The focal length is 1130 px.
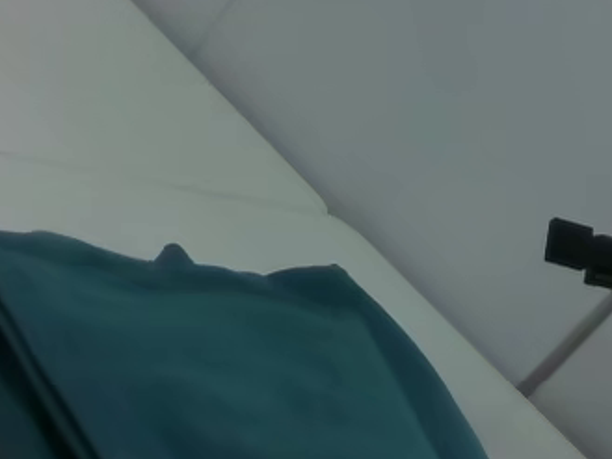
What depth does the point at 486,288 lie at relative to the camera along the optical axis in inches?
32.65

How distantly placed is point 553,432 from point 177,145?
320 millimetres

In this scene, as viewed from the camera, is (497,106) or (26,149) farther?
(497,106)

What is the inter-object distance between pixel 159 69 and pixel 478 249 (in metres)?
0.271

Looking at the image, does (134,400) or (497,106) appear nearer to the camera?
(134,400)

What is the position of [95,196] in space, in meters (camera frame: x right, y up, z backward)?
(-0.104, 0.017, -0.555)

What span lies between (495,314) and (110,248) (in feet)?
1.270

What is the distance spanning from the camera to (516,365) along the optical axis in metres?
0.815

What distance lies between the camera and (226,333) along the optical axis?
0.385 meters

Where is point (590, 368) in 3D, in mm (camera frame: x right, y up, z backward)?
(196, -97, -796)

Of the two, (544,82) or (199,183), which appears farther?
(544,82)

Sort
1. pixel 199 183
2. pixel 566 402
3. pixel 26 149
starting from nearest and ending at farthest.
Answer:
1. pixel 26 149
2. pixel 199 183
3. pixel 566 402

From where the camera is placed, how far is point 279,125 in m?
0.910

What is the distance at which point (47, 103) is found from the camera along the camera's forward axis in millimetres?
616

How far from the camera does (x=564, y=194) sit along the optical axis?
2.650 feet

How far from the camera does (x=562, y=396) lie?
0.802 m

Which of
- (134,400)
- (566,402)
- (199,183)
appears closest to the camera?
(134,400)

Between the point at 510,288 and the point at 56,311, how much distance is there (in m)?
0.536

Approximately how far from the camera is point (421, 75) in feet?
2.811

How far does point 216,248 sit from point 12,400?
0.293m

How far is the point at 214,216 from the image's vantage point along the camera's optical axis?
2.163 ft

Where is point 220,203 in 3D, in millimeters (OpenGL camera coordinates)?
(-52, 16, -685)

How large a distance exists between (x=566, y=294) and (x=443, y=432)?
41.9cm
